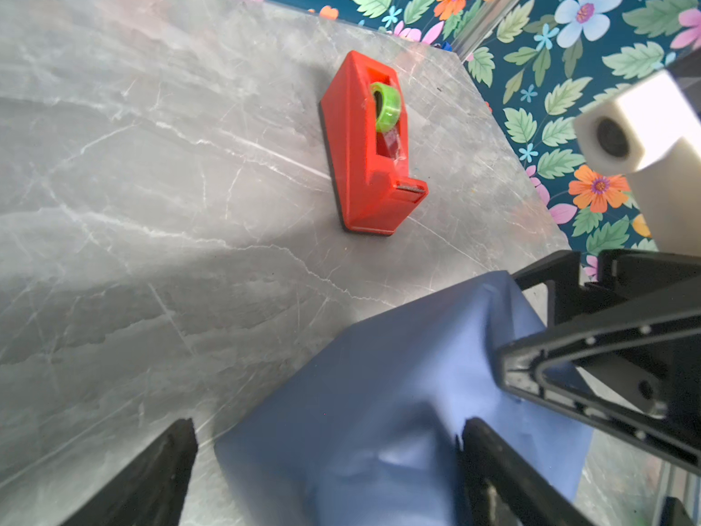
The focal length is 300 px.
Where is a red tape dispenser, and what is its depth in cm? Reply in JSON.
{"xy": [366, 151], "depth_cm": 26.9}
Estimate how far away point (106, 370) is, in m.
0.168
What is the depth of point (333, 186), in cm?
30.6
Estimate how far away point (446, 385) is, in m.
0.107
